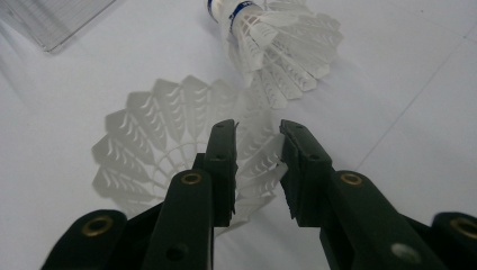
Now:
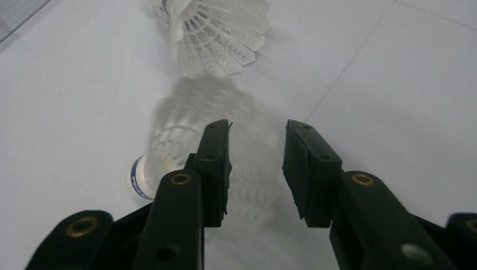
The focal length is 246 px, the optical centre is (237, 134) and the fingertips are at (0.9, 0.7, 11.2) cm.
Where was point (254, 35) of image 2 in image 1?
[319, 63]
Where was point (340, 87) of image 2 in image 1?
[403, 123]
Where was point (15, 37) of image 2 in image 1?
[73, 40]
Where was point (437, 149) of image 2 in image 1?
out of view
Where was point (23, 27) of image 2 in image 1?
[81, 30]
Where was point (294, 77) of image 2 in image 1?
[355, 109]
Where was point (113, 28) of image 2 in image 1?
[170, 39]
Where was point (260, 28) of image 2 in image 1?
[326, 57]
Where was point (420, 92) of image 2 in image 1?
out of view
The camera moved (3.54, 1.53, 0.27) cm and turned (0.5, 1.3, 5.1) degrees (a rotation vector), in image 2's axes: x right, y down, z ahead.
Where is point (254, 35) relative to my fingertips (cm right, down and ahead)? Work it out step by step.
Match in image 1: (319, 63)
Lens distortion: small
Without the rotation = (319, 63) rotated by (-0.5, -1.3, -5.1) degrees = (306, 59)
Parallax in x = 306 - 254 = 52 px
Pixels from centre = 306 - 237 = 69 px
Depth = (focal length × move right - pixels from centre × move ahead) / parallax = (246 × 3.54 - 69 × 0.27) / 52 = (870.84 - 18.63) / 52 = 852.21 / 52 = 16.4 cm
Right of the camera = (x - centre x) × depth / focal length = (254 - 237) × 16.4 / 246 = 1.1 cm
Down from the camera = (y - centre y) × depth / focal length = (35 - 134) × 16.4 / 246 = -6.6 cm
Offset = (right, down, depth) - fingertips = (1.1, -6.6, 16.4) - (0.9, 0.7, 11.2) = (0.2, -7.3, 5.2) cm
Between the fingers? no
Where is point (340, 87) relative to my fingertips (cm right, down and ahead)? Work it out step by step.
Match in image 1: (403, 123)
Lens distortion: small
Without the rotation = (403, 123) rotated by (-0.5, -1.3, -5.1) degrees = (393, 111)
Parallax in x = 393 - 340 = 53 px
Pixels from centre = 393 - 237 = 156 px
Depth = (focal length × move right - pixels from centre × move ahead) / parallax = (246 × 3.54 - 156 × 0.27) / 53 = (870.84 - 42.12) / 53 = 828.72 / 53 = 15.6 cm
Right of the camera = (x - centre x) × depth / focal length = (340 - 237) × 15.6 / 246 = 6.5 cm
Down from the camera = (y - centre y) × depth / focal length = (87 - 134) × 15.6 / 246 = -3.0 cm
Offset = (right, down, depth) - fingertips = (6.5, -3.0, 15.6) - (0.9, 0.7, 11.2) = (5.6, -3.7, 4.4) cm
Between the fingers? no
